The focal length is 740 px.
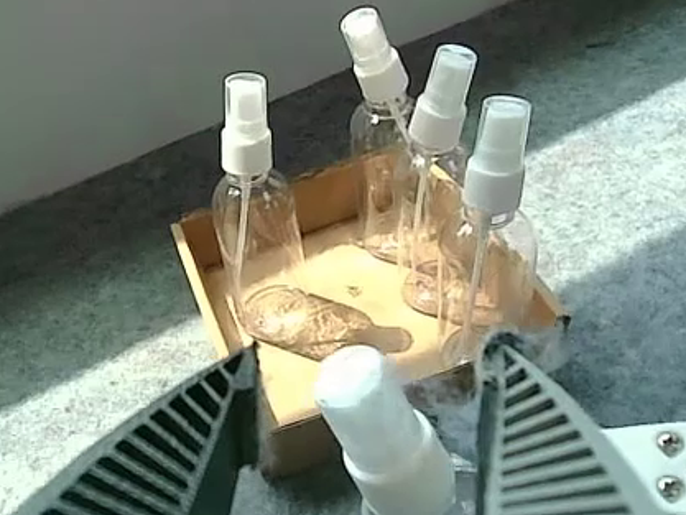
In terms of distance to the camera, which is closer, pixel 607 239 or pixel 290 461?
pixel 290 461

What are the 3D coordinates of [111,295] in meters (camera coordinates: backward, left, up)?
(-0.436, 0.139, -0.023)

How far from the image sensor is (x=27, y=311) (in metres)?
0.432

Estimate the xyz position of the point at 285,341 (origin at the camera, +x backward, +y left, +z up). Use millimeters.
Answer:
(-396, 31, -45)

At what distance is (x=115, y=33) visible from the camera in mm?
469

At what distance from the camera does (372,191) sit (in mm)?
400

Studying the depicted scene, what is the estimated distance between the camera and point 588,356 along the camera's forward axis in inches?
14.79

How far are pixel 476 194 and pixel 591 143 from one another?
22.5cm

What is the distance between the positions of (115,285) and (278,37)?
221 millimetres

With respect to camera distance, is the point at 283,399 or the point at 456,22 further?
the point at 456,22

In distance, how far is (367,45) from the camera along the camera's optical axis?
1.121ft

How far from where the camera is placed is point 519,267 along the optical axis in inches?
12.87

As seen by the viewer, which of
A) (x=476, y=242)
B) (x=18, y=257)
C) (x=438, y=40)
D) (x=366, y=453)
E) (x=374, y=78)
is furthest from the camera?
(x=438, y=40)

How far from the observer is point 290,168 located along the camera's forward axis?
503 millimetres

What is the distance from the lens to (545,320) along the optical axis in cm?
34.8

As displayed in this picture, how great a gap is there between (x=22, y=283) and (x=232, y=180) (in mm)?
192

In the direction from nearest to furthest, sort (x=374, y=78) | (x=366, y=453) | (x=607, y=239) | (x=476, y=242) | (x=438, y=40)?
(x=366, y=453), (x=476, y=242), (x=374, y=78), (x=607, y=239), (x=438, y=40)

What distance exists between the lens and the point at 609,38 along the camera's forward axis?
1.885ft

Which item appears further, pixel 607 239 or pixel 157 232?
pixel 157 232

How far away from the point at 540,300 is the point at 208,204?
232mm

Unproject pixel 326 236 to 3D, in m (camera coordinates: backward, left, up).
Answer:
(-0.450, 0.010, 0.013)

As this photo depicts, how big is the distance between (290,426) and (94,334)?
6.20 inches

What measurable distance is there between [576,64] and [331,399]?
464mm
